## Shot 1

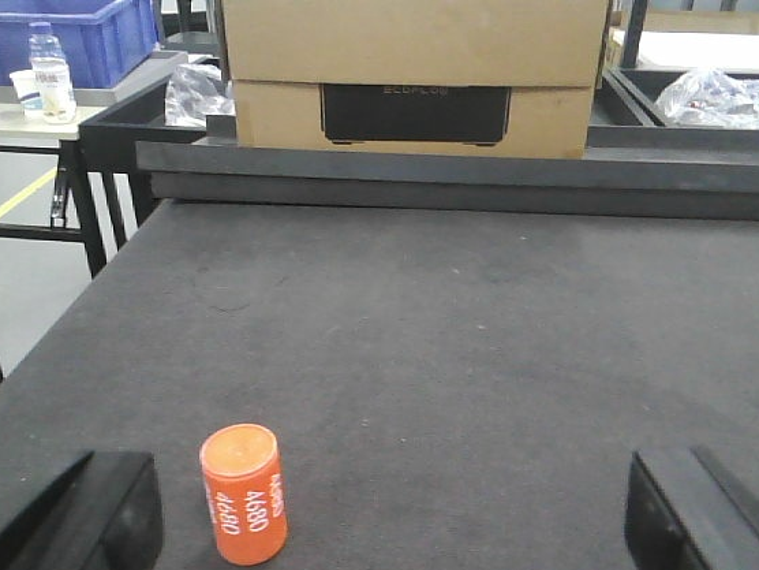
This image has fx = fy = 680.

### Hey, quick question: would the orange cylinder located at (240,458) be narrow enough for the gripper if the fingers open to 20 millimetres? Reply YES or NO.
NO

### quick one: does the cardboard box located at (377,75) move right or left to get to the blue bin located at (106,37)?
left

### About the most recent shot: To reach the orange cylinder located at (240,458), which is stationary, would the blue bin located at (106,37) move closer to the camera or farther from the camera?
closer

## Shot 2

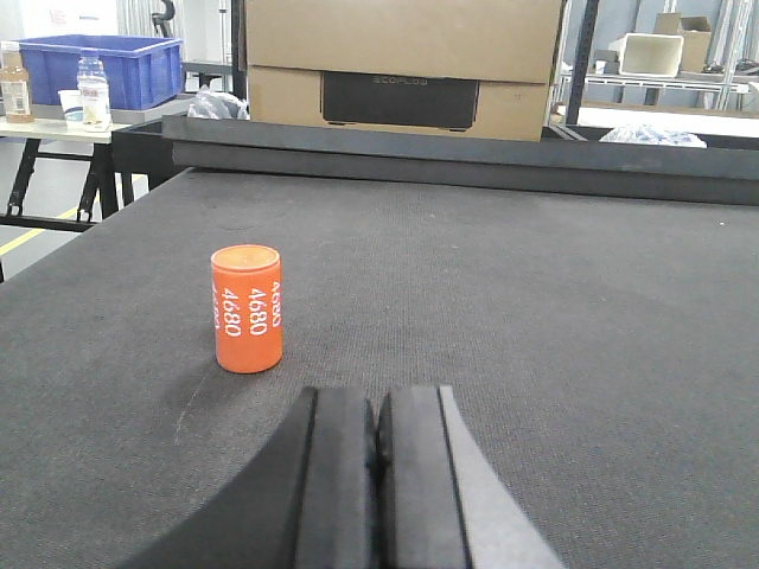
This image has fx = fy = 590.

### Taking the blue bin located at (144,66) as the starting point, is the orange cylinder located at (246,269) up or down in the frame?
down

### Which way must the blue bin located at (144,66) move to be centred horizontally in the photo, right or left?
right

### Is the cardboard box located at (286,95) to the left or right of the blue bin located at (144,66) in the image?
right

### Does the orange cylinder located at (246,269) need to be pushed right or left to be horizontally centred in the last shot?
right

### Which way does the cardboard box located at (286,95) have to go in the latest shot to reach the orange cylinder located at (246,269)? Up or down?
down

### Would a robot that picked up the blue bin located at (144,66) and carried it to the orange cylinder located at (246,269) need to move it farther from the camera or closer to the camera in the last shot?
closer

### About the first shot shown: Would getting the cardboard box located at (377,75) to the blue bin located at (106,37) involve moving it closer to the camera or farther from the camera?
farther

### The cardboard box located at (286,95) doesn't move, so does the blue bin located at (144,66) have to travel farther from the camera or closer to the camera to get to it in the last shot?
closer

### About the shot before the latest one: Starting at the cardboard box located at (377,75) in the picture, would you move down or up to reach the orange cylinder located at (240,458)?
down

